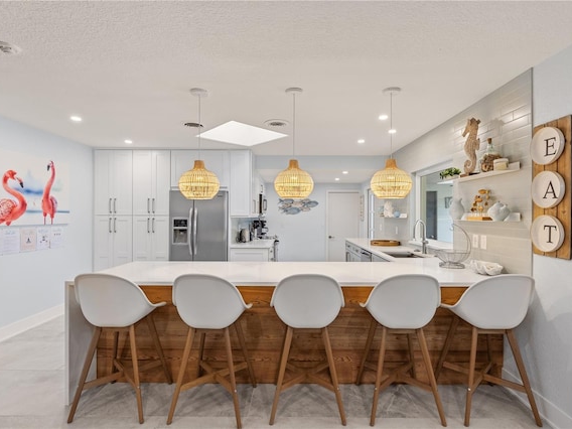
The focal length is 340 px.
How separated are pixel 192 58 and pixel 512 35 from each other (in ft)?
6.17

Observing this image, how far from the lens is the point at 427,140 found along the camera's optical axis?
4034mm

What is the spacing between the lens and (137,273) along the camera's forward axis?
8.56ft

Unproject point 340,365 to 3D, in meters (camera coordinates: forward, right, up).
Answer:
(2.54, 0.42, -1.14)

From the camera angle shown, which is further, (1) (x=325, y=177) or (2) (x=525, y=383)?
(1) (x=325, y=177)

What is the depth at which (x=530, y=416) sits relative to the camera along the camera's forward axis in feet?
7.02

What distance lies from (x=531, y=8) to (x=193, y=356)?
295 cm

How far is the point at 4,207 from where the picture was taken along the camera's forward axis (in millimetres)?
3549

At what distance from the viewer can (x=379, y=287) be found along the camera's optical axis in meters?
2.05

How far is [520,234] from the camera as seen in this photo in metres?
2.39

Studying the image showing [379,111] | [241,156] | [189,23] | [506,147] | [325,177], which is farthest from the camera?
[325,177]

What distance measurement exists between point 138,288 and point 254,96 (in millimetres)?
1751

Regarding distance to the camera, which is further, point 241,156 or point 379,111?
point 241,156

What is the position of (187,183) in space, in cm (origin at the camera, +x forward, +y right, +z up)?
(294, -84, 26)

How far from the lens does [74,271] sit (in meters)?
4.67

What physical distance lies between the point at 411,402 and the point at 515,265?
1.23 metres

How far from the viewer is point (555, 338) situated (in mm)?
2063

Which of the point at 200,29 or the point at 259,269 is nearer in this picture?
the point at 200,29

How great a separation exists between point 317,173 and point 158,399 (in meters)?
4.56

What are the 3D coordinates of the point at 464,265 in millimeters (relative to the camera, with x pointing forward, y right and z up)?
(2949, 1578, -448)

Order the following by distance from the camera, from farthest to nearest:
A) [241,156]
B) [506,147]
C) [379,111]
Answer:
[241,156] > [379,111] > [506,147]

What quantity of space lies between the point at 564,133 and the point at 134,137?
4.38 metres

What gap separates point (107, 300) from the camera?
2130 mm
